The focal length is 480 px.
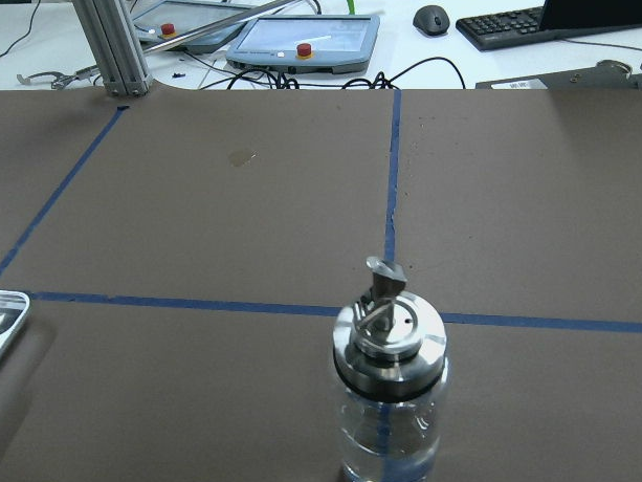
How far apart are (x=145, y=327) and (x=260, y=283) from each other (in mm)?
109

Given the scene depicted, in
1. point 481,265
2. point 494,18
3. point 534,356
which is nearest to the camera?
point 534,356

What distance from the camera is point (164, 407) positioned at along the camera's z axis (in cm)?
37.8

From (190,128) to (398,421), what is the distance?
21.45 inches

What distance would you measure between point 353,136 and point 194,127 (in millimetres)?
220

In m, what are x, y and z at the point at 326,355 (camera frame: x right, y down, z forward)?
(0.004, 0.095, 0.401)

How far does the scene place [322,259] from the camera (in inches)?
18.81

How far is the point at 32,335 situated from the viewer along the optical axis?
1.430 ft

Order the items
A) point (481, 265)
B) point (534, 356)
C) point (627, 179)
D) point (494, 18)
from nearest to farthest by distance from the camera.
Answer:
point (534, 356) < point (481, 265) < point (627, 179) < point (494, 18)

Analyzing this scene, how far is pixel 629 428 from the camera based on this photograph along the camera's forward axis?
13.45 inches

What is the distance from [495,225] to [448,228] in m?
0.048

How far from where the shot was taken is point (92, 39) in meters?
0.669

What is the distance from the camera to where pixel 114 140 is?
65.3 cm

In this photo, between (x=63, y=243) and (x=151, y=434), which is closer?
(x=151, y=434)

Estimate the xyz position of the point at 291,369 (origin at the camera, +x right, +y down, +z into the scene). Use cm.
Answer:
(-2.4, 10.4, 39.4)

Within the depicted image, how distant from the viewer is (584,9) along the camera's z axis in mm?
700

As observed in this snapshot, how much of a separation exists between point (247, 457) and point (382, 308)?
8.12 inches

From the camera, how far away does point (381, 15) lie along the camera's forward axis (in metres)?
1.159

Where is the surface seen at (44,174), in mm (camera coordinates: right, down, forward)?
(-346, -83, 611)

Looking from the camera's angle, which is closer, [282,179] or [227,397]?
[227,397]

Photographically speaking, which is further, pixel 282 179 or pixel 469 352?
pixel 282 179

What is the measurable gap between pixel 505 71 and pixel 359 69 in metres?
0.280

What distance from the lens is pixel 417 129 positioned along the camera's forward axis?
627 millimetres
